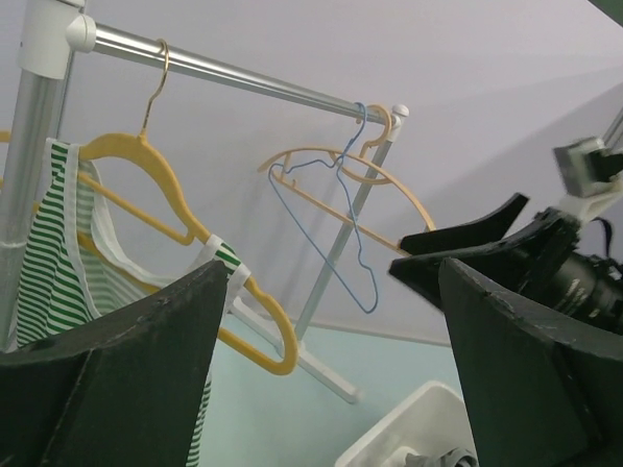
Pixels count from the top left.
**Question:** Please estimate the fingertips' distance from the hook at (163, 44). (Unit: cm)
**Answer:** 27.4 cm

